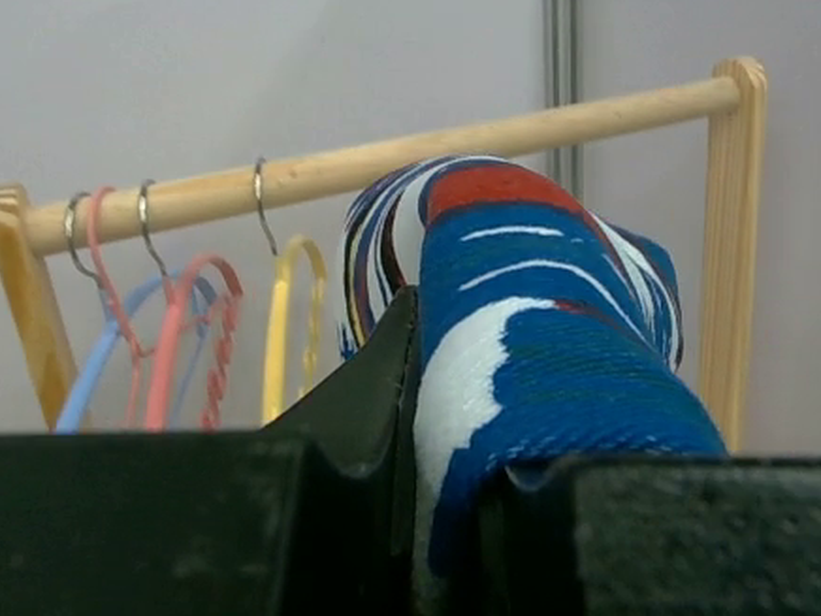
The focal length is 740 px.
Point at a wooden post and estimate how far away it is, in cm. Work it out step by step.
Pixel: (737, 132)
Edges: (704, 252), (756, 256)
Size in the image = √((756 - 704)² + (256 - 252)²) = 52 px
Physical size ≈ 4.5 cm
Distance from the camera = focal length × physical size / size in the image = 740 × 4.5 / 52 = 64.0 cm
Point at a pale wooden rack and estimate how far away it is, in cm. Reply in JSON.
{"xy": [25, 232], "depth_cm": 38.5}
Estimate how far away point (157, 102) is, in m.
0.584
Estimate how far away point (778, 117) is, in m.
0.607
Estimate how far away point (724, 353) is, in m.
0.650
